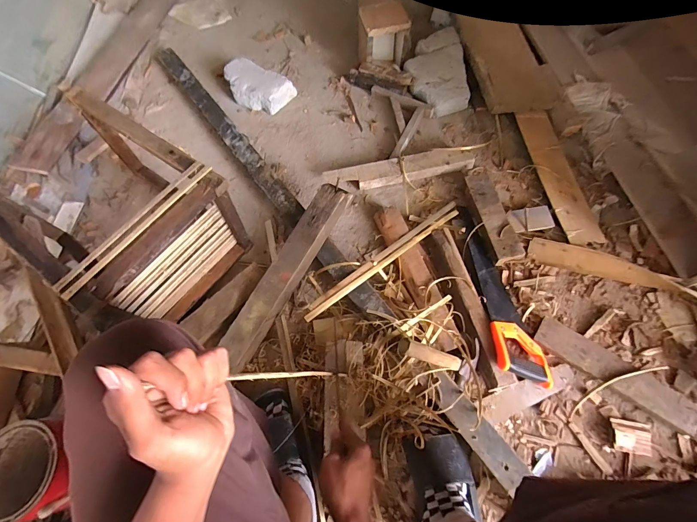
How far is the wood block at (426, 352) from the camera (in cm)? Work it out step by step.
Opposite edges: (398, 344), (460, 366)
Physical size ~ 12.6 cm
Apparent size = sqrt((460 - 398)**2 + (366 - 344)**2) = 66 px
Focal length ~ 330 px
Distance from the camera = focal length * physical size / apparent size = 330 * 12.6 / 66 = 63.0 cm
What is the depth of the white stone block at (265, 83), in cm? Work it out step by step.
Opposite edges: (224, 65), (294, 98)
Physical size ~ 23.7 cm
Apparent size = sqrt((294 - 224)**2 + (98 - 65)**2) = 77 px
Distance from the camera = focal length * physical size / apparent size = 330 * 23.7 / 77 = 101.6 cm
